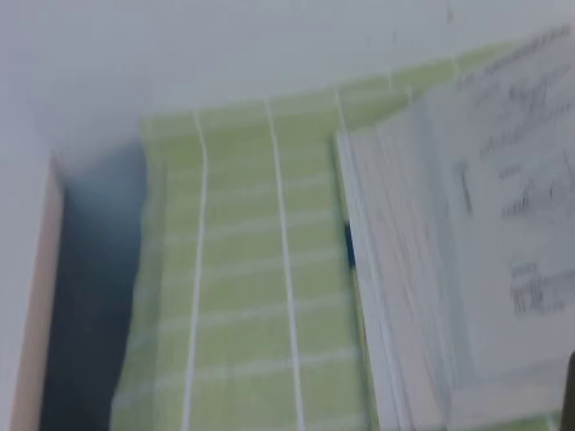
Tell me the distance from the viewpoint to point [367, 311]. Report lengths in centimeters. Answer in a sentence. Answer: The camera is 39.0 cm from point [367, 311].
As seen in the photo, which lies farther from the camera: point [461, 350] or point [415, 120]? Answer in a sentence. Answer: I'd go with point [415, 120].
From the camera's point of view, is point [202, 429] more than 15 cm away? Reply YES or NO. Answer: YES.
Point [202, 429] from point [415, 120], distance? Report lengths in centimeters. Tell me briefly. Answer: About 27.7 cm, straight-line.
Estimate the distance from the camera to point [121, 396]. Report lengths in centimeters. Answer in a sentence. Answer: It's roughly 37.4 cm from the lens.
